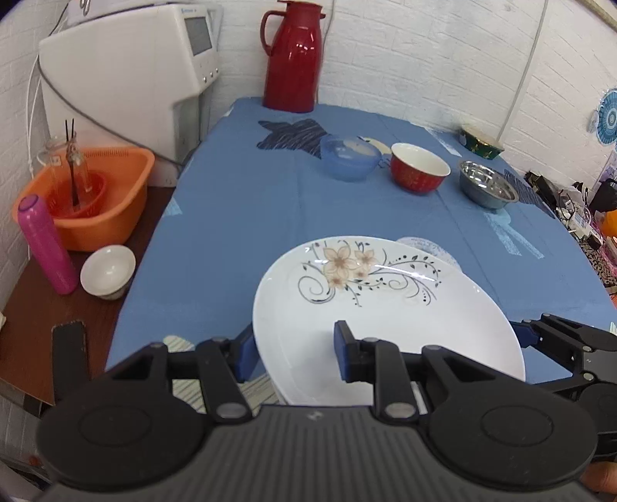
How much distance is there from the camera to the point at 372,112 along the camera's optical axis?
787 millimetres

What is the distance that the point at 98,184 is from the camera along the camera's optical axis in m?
0.526

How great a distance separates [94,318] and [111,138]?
432 mm

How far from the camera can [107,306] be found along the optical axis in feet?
1.304

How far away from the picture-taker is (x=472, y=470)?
37 mm

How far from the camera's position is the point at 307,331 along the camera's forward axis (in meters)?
0.170

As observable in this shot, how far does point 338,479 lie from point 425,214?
0.434 meters

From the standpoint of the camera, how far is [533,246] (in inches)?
17.48

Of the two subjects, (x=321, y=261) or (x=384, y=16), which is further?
(x=384, y=16)

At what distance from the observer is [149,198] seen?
59.7cm

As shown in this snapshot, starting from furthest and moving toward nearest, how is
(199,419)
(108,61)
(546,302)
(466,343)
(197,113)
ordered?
(197,113)
(108,61)
(546,302)
(466,343)
(199,419)

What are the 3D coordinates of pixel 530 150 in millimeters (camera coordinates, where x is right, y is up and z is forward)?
(861, 430, 879)

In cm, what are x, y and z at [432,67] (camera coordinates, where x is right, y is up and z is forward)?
(34.3, 56.9, 68.1)

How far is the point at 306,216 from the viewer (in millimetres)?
366

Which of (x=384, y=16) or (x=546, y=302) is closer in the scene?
(x=546, y=302)

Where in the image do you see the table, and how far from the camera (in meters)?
(251, 216), 0.348 meters

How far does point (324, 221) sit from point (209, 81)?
0.483m

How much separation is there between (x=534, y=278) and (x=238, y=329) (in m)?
0.446
